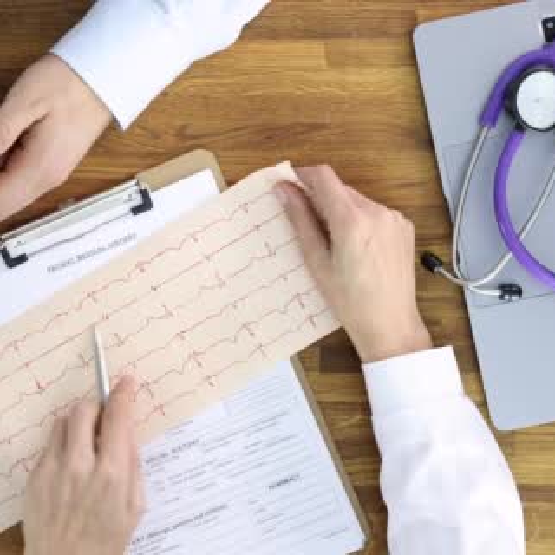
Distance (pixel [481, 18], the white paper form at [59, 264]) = 34 centimeters.
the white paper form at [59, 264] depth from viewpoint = 103 centimeters.
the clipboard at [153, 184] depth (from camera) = 104 centimeters.
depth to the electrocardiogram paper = 103 centimeters.
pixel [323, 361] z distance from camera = 105 centimeters.
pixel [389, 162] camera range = 104 centimeters.
